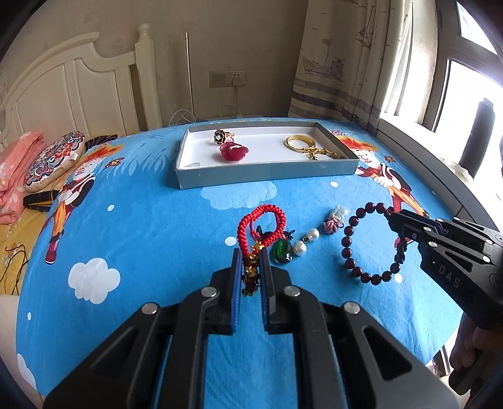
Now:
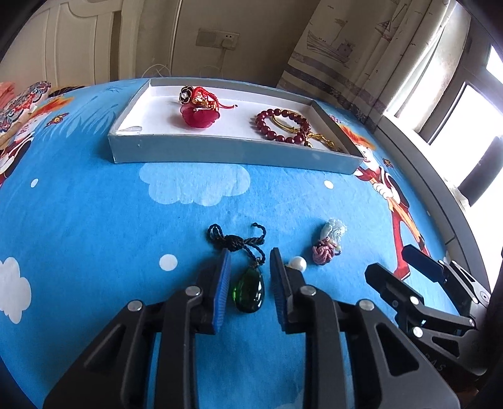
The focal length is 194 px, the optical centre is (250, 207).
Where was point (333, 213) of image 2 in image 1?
[338, 202]
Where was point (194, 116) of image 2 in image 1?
[229, 153]
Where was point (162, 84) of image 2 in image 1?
[197, 130]
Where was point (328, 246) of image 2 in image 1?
[333, 220]
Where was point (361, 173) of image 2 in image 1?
[362, 172]
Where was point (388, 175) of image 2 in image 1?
[389, 168]
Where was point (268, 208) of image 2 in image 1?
[290, 204]
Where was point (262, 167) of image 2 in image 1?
[284, 180]
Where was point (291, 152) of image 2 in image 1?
[303, 166]
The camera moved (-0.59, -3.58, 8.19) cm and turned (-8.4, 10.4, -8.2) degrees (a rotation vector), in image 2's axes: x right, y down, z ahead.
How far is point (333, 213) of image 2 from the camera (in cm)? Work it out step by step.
Match in image 1: (338, 202)
Lens distortion: too large to triangulate
Depth by eye ≈ 18.4 cm
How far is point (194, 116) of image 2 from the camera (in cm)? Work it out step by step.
Match in image 1: (229, 153)
Lens distortion: too large to triangulate
Depth by eye ≈ 19.1 cm
